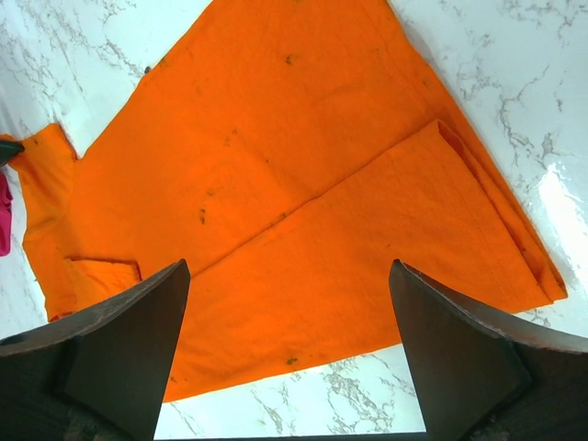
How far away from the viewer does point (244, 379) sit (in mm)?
364

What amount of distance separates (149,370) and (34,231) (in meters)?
0.522

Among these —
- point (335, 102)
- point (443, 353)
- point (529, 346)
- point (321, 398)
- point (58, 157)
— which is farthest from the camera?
point (58, 157)

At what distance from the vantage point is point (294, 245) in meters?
0.299

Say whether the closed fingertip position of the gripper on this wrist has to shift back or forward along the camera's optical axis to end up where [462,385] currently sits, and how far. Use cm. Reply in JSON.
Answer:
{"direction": "back", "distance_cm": 6.2}

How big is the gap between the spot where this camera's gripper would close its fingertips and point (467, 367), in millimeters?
79

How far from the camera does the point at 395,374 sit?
0.280 m

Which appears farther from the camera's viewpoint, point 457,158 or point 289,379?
point 289,379

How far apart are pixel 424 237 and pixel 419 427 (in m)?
0.156

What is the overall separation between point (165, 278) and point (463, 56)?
0.679 ft

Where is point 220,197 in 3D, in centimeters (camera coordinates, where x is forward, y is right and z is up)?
(33.1, -6.7, 2.2)

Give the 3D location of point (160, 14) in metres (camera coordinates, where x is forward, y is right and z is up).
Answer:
(0.324, -0.120, 0.189)

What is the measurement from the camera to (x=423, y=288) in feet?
0.372

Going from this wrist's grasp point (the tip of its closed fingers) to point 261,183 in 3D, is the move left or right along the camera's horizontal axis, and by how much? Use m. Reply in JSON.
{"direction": "left", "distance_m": 0.024}

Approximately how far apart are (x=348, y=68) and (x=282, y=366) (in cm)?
26.0

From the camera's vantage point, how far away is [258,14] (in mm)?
273

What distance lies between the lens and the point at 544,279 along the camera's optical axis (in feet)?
0.683

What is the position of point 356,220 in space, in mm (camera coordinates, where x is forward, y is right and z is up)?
(266, 47, 0)

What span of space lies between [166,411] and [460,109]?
0.476 m

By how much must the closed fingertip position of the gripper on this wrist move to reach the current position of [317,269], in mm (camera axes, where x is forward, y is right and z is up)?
(144, 22, -19)

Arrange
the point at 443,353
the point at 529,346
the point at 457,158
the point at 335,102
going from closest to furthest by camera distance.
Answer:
1. the point at 529,346
2. the point at 443,353
3. the point at 457,158
4. the point at 335,102

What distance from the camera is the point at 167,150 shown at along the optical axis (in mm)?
354

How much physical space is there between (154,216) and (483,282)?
316 mm

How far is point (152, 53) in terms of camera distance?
1.113 ft

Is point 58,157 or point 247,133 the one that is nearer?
point 247,133

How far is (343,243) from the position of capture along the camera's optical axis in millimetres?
276

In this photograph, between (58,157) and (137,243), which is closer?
(137,243)
